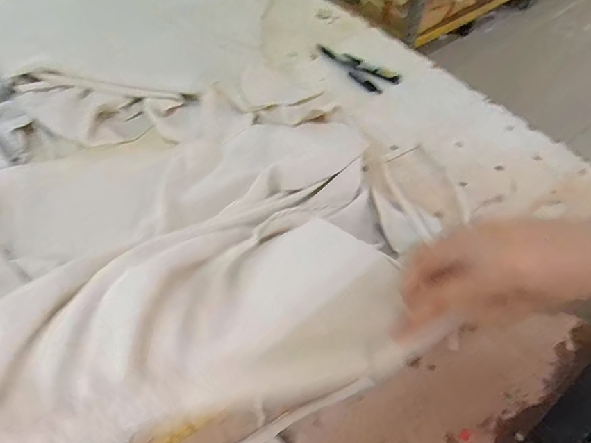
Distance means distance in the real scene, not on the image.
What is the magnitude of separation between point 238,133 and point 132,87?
16.1 centimetres

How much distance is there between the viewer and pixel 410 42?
1606mm

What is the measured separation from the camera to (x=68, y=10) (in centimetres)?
60.0

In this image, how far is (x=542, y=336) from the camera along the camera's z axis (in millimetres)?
360

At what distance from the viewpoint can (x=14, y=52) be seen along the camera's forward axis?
1.834ft

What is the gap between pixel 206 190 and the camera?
45.1 cm

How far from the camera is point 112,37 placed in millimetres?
580

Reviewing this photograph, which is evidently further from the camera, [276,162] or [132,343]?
[276,162]

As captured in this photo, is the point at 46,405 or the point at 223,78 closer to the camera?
the point at 46,405

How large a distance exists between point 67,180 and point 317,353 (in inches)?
13.89

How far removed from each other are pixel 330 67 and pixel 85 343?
479mm

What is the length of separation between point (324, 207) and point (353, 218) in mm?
32

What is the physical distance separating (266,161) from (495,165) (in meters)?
0.276

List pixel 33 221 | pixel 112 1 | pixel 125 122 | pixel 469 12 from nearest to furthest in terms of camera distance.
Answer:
1. pixel 33 221
2. pixel 125 122
3. pixel 112 1
4. pixel 469 12

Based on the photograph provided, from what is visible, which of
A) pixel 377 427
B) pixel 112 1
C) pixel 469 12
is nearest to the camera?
pixel 377 427

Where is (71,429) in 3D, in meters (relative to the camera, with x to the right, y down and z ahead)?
(-0.135, 0.125, 0.247)

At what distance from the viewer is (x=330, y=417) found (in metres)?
0.329

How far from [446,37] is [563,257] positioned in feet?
7.103

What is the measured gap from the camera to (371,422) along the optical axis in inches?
12.90

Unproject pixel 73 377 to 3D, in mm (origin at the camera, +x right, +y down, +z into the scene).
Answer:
(-143, 101, 266)

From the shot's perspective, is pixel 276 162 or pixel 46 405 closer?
pixel 46 405

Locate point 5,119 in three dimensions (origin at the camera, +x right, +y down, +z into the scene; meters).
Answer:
(-0.346, -0.122, 0.495)

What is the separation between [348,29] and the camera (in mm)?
632
